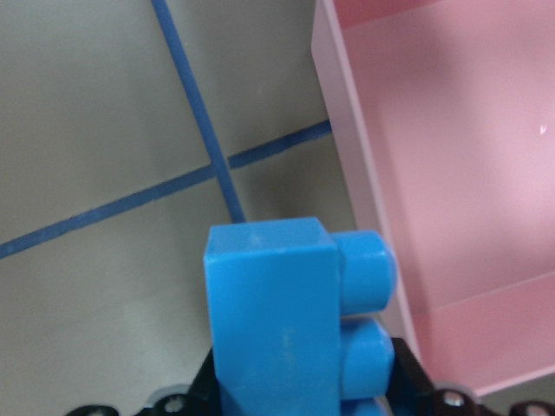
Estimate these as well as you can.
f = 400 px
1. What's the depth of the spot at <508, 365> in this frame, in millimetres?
It's about 224 mm away.
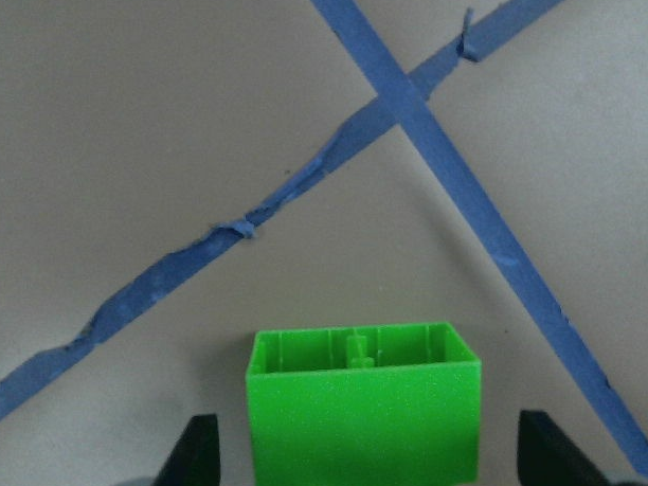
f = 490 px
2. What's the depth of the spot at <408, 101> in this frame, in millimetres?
It's about 147 mm away.
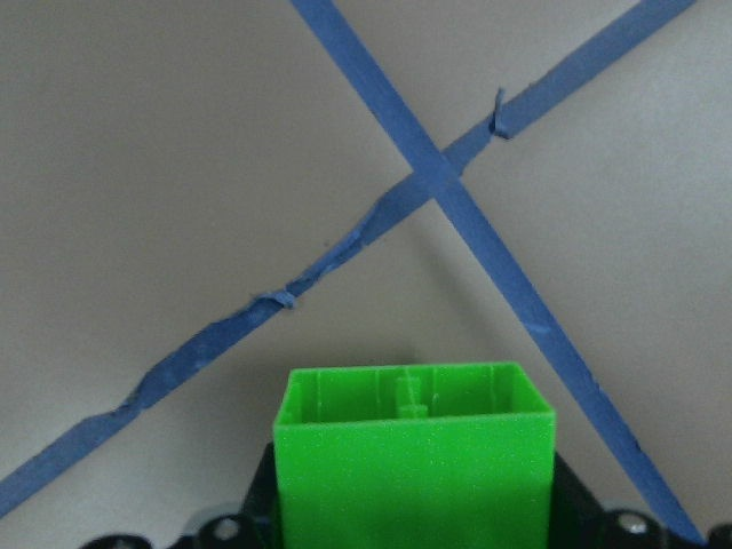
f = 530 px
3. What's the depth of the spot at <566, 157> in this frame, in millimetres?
It's about 166 mm away.
